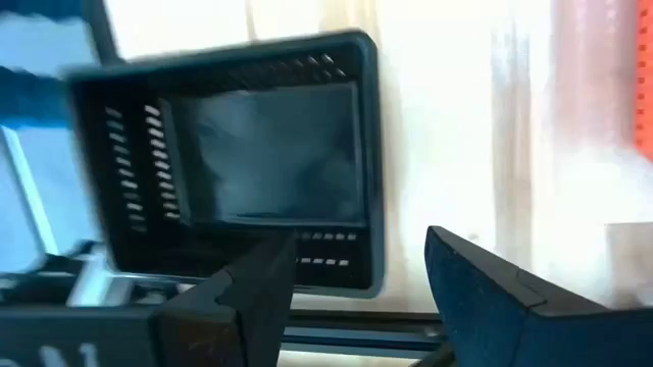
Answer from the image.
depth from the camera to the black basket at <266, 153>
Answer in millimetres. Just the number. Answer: 209
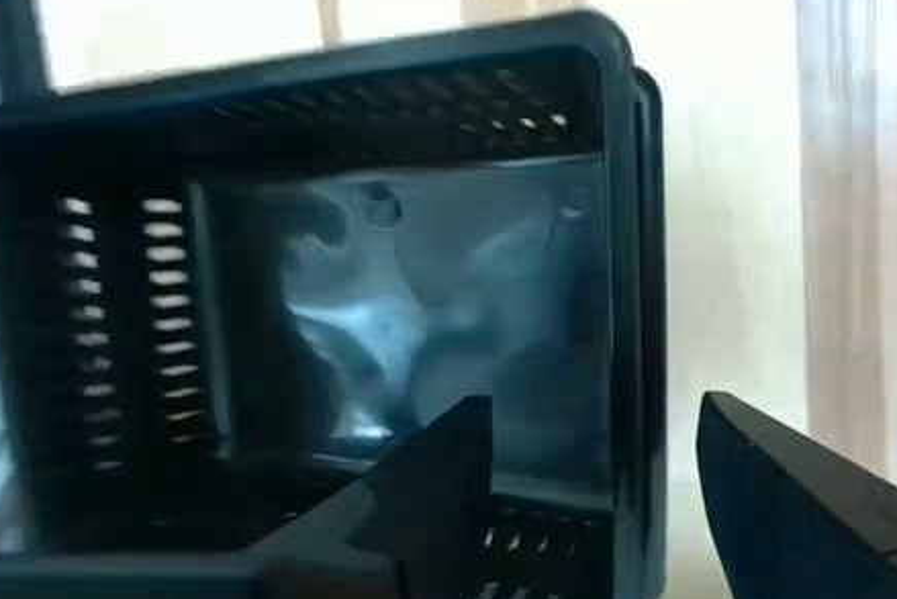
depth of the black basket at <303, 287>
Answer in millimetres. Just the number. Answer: 211
